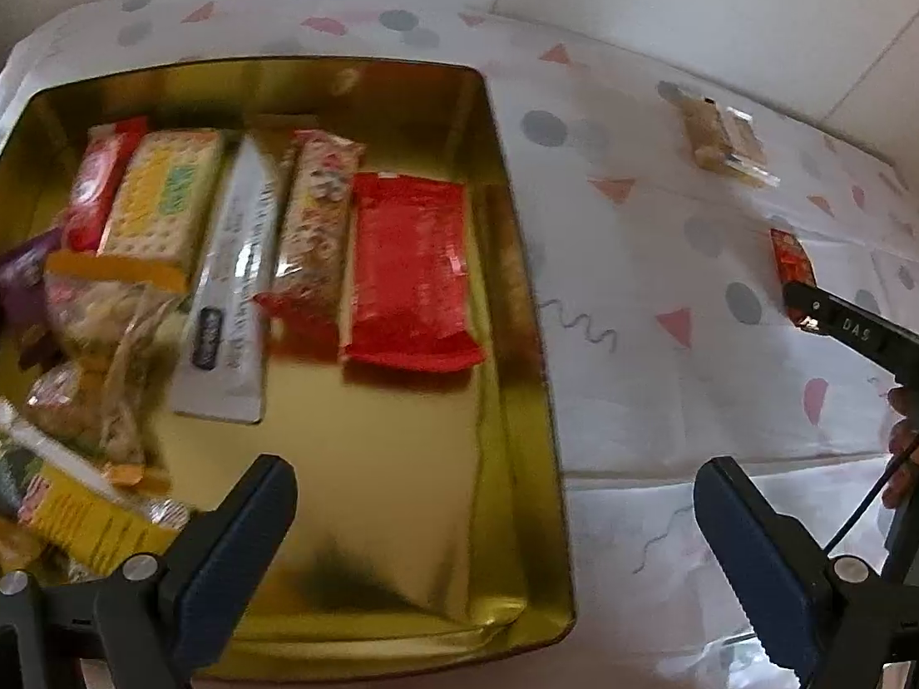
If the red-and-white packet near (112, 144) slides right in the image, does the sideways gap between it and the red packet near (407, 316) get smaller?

Yes.

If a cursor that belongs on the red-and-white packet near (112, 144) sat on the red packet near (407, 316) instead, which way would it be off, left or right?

Right.

